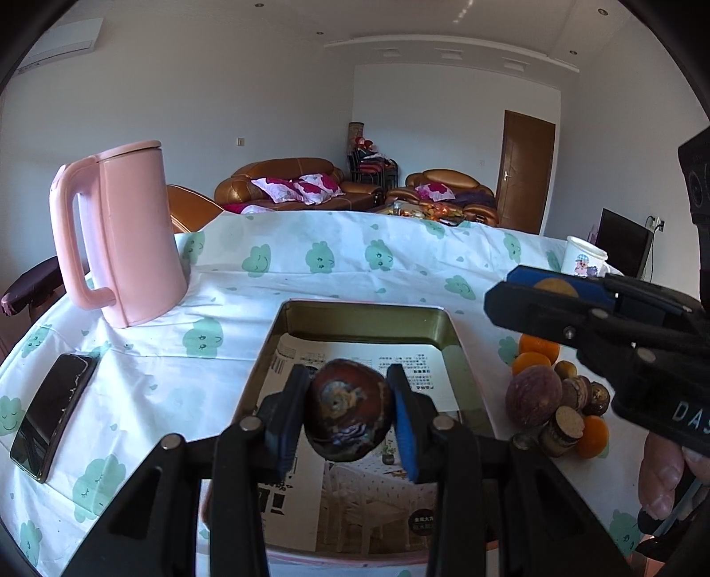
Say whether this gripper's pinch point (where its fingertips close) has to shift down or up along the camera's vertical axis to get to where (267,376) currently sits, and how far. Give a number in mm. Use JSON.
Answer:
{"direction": "down", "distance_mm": 23}

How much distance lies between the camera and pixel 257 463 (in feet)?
0.210

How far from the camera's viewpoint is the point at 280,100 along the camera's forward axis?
8.466 feet

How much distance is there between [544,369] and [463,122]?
4.622 meters

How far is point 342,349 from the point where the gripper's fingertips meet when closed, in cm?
12.0

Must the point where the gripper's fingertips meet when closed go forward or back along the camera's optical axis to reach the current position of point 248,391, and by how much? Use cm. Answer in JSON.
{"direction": "forward", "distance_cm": 2.0}

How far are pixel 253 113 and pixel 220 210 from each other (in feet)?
6.980

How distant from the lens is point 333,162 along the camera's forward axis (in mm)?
3960

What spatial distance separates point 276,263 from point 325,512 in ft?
1.110

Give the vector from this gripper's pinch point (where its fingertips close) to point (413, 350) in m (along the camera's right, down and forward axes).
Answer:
(0.062, 0.010, 0.119)

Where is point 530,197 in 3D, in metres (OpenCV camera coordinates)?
(2.942, -1.709, 3.383)

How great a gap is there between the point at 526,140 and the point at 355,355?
4718 millimetres

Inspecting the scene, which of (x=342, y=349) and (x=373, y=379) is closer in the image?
(x=373, y=379)

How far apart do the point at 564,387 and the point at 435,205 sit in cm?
258.3

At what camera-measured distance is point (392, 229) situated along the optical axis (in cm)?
43.9

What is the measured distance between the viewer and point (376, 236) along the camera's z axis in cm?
43.3

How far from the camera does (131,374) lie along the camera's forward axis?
0.187m

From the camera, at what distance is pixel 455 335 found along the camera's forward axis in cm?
20.7

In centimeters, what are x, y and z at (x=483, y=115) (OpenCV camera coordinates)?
(215.0, -296.8, 311.5)

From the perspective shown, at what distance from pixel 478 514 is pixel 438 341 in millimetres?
216

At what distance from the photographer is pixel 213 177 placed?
7.404 feet

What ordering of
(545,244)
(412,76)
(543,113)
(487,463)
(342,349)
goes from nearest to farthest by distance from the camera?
(487,463) → (342,349) → (545,244) → (543,113) → (412,76)

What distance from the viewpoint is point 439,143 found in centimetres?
364.7

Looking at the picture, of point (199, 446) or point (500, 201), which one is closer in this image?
point (199, 446)

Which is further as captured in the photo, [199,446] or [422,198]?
[422,198]

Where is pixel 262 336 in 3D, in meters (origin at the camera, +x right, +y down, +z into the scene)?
(-0.084, 0.032, 0.258)

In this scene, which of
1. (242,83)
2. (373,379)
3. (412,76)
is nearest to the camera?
(373,379)
